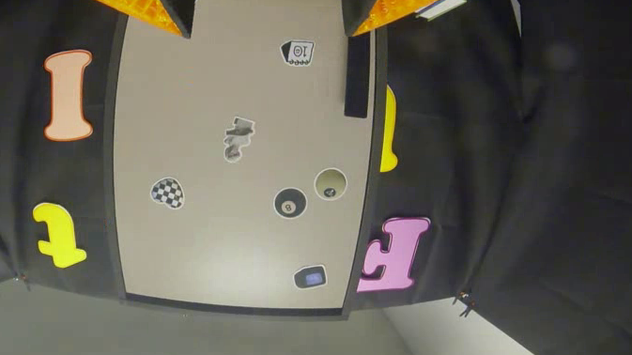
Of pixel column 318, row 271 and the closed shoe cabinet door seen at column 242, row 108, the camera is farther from pixel column 318, row 271.
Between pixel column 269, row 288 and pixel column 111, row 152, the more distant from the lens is pixel column 269, row 288.
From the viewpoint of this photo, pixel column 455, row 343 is 130.8 cm away.
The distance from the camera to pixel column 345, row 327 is 193.8 cm.
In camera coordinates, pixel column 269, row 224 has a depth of 39.5 cm.
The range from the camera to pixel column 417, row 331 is 167.0 cm.
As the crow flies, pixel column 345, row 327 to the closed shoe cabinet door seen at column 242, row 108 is 207.9 cm.
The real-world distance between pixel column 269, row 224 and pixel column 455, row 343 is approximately 158.0 cm.
